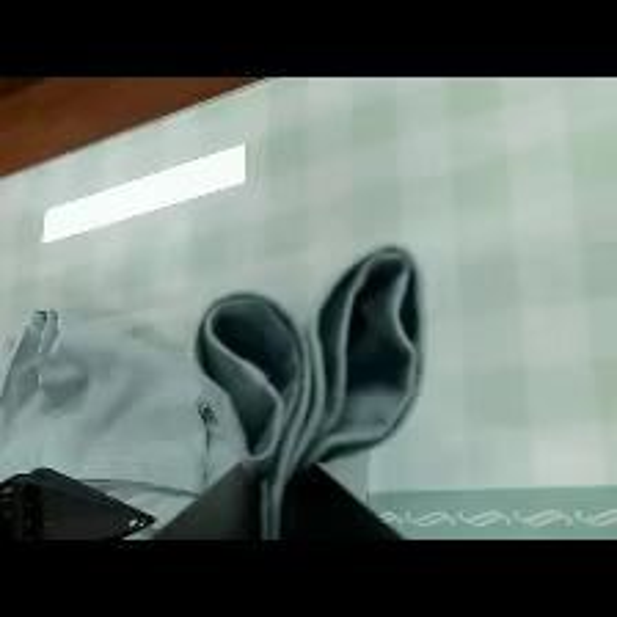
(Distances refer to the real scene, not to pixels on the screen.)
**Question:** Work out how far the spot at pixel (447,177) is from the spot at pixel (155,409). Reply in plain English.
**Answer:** Straight-line distance, the spot at pixel (447,177) to the spot at pixel (155,409): 29 centimeters.

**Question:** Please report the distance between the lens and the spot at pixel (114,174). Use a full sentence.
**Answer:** From the viewpoint of this photo, the spot at pixel (114,174) is 63 centimeters away.

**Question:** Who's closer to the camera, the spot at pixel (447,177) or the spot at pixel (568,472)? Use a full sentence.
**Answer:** The nearer to the camera, of the spot at pixel (447,177) and the spot at pixel (568,472), is the spot at pixel (568,472).

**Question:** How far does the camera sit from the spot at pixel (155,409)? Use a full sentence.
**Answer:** The distance from the camera to the spot at pixel (155,409) is 53 centimeters.

